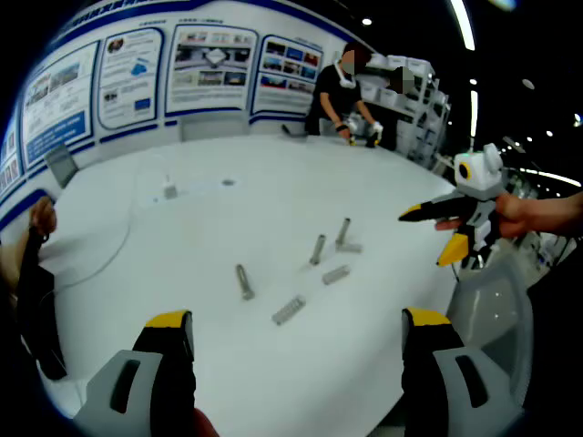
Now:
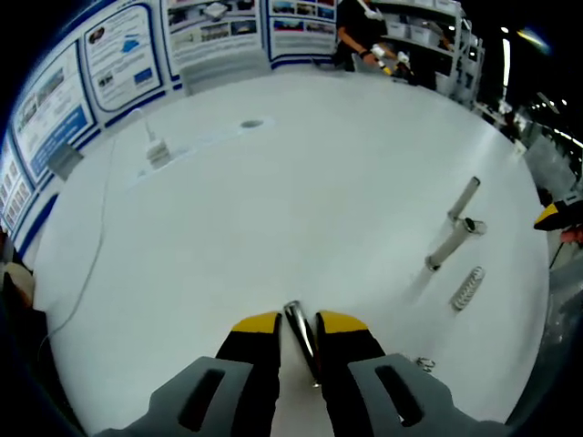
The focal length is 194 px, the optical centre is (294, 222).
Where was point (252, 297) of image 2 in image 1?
[224, 264]
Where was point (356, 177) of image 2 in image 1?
[283, 220]
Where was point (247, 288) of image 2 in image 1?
[222, 261]
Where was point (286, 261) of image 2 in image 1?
[240, 252]
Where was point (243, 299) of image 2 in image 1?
[219, 265]
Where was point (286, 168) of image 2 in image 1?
[246, 213]
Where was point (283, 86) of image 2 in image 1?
[256, 150]
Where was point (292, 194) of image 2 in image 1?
[247, 226]
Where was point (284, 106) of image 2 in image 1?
[252, 171]
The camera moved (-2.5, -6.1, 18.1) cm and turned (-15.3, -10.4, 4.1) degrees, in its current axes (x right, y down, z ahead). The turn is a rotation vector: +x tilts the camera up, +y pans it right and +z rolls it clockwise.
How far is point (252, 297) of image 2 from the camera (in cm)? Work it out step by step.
In image 1: (224, 264)
Lens distortion: small
Corrected for the turn = (224, 264) rotated by (15.3, 10.4, -4.1) degrees = (264, 214)
Shift in y = 214 - 297 = -83 px
Pixels from centre = 214 - 222 = -8 px
Depth = (focal length * move down - pixels from centre * move ahead) / shift = (194 * (-6.1) - (-8) * 18.1) / (-83) = (-1183.4 - (-144.8)) / (-83) = -1038.6 / (-83) = 12.5 cm
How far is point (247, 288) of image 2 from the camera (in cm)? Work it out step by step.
In image 1: (222, 261)
Lens distortion: small
Corrected for the turn = (222, 261) rotated by (15.3, 10.4, -4.1) degrees = (262, 211)
Shift in y = 211 - 288 = -77 px
Pixels from centre = 211 - 222 = -11 px
Depth = (focal length * move down - pixels from centre * move ahead) / shift = (194 * (-6.1) - (-11) * 18.1) / (-77) = (-1183.4 - (-199.1)) / (-77) = -984.3 / (-77) = 12.8 cm
